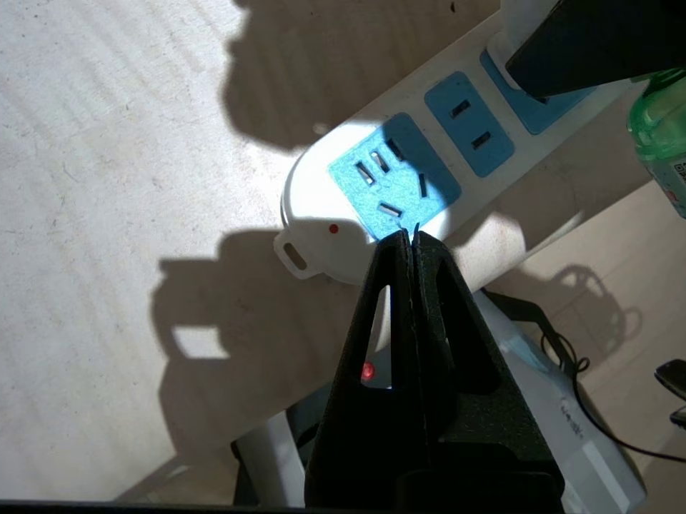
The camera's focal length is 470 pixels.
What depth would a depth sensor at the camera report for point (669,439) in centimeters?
Approx. 104.1cm.
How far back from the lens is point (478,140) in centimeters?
Approx. 16.1cm.
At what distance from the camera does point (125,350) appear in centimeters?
Approx. 18.0cm.
